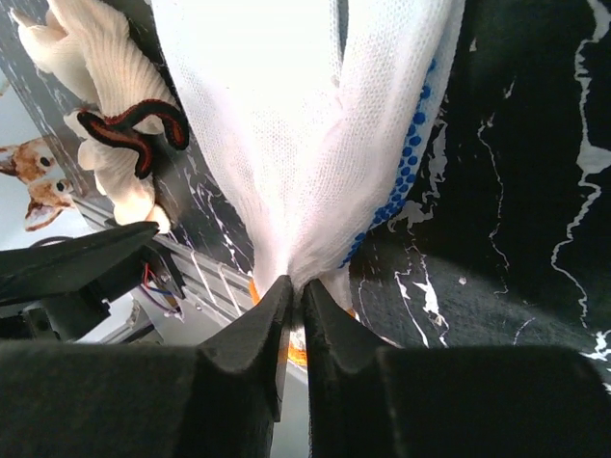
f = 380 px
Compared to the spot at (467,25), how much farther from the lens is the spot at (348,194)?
about 28 millimeters
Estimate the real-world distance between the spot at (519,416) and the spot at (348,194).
about 95 millimeters
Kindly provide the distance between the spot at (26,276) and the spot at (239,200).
about 92 millimeters
